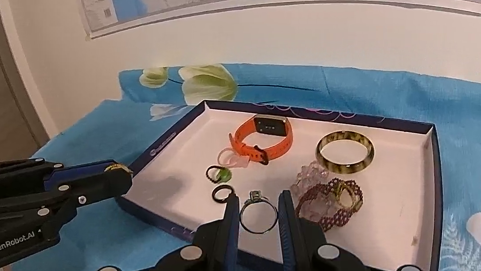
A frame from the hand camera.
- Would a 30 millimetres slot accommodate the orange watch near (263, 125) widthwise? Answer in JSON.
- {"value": false}
